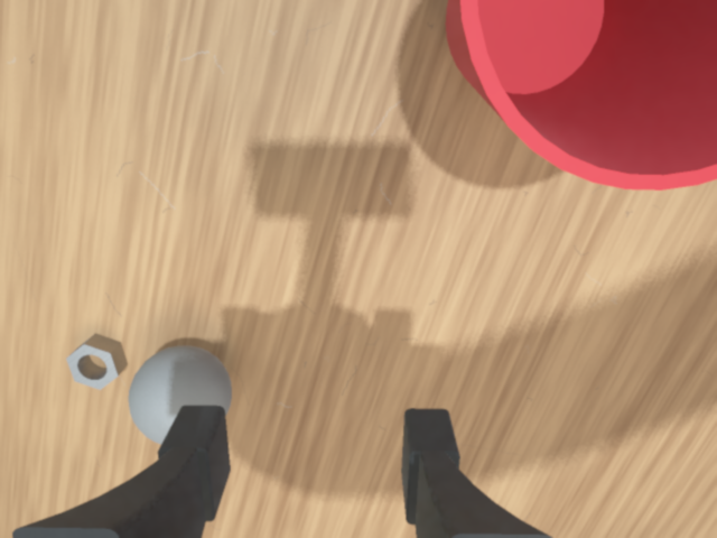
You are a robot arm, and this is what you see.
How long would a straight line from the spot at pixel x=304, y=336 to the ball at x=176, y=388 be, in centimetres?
about 5.6 centimetres

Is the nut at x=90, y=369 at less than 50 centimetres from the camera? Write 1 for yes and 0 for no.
1

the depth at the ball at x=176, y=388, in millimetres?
about 194 millimetres

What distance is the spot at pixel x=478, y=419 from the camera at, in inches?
about 9.4 inches

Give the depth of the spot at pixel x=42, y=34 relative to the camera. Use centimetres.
about 18.5 centimetres

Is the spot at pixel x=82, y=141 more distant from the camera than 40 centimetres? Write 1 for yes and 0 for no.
0

